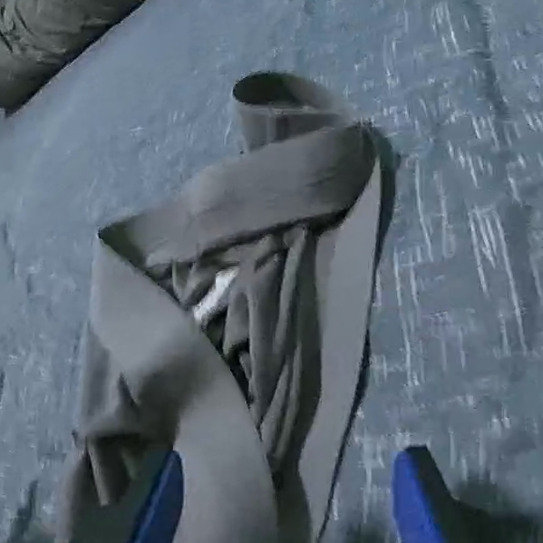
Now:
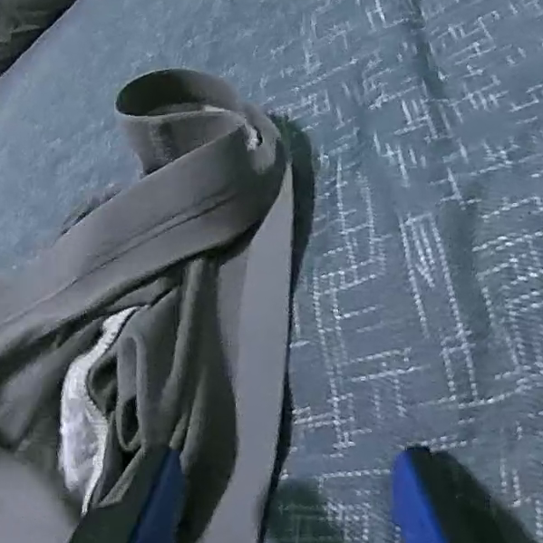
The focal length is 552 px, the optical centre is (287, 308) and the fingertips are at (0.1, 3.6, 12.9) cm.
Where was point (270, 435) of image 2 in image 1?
[350, 379]
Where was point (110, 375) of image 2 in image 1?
[219, 323]
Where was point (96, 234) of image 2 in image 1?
[216, 188]
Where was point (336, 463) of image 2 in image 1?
[406, 401]
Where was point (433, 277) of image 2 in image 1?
[494, 257]
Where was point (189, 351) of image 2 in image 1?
[292, 305]
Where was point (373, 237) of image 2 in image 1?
[445, 223]
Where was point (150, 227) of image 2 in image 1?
[264, 191]
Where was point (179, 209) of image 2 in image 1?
[292, 179]
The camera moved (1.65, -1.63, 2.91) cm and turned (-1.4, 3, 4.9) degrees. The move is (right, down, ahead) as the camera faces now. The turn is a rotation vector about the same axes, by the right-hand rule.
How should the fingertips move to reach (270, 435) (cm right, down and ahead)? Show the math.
Match in image 1: (350, 379)
Lens distortion: small
Without the rotation = (350, 379) rotated by (1.4, -3, -4.9) degrees = (326, 361)
Disparity in y = 361 - 435 = -74 px
Pixels from centre = 361 - 308 = 53 px
Depth = (focal length * move down - pixels from centre * move ahead) / disparity = (552 * (-1.63) - 53 * 2.91) / (-74) = (-899.76 - 154.23) / (-74) = -1053.99 / (-74) = 14.2 cm
Right of the camera = (x - centre x) * depth / focal length = (270 - 287) * 14.2 / 552 = -0.4 cm
Down from the camera = (y - centre y) * depth / focal length = (435 - 308) * 14.2 / 552 = 3.3 cm
From the fingertips = (right, down, depth) - fingertips = (-0.4, 3.3, 14.2) - (0.1, 3.6, 12.9) = (-0.5, -0.3, 1.3) cm
Between the fingers? maybe
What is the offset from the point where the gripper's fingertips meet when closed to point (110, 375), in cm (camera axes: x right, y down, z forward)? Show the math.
Match in image 1: (219, 323)
Lens distortion: too large to triangulate
Depth by eye: about 16.1 cm
Right of the camera: about -5.4 cm
Down from the camera: about 2.0 cm
From the fingertips = (right, down, depth) - fingertips = (-5.4, 2.0, 16.1) - (0.1, 3.6, 12.9) = (-5.5, -1.6, 3.2) cm
Between the fingers? no
